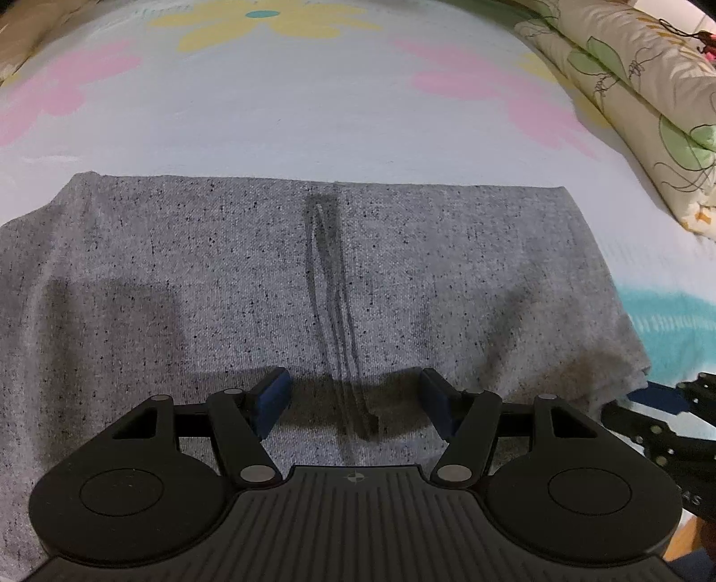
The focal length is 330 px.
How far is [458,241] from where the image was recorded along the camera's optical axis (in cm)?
18.2

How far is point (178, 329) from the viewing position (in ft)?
0.484

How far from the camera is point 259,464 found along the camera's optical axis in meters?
0.061

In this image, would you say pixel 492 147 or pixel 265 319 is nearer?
pixel 265 319

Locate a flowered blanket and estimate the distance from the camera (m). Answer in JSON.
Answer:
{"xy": [313, 112], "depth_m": 0.252}

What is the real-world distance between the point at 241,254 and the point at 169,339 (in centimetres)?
5.7

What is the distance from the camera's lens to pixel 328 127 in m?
0.246

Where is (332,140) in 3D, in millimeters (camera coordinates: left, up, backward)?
(18, 121, -240)

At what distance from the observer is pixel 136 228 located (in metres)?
0.153

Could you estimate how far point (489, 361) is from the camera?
0.157 metres

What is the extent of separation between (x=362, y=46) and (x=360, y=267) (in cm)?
34.0

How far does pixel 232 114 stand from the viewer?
0.775 ft

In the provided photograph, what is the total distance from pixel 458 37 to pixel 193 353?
0.608 metres

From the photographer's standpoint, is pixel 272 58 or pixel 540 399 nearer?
pixel 540 399

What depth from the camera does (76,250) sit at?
0.461ft

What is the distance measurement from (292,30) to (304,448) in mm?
463

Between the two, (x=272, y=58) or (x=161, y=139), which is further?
(x=272, y=58)

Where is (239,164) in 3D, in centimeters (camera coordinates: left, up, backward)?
(8.3, 9.3, -21.4)
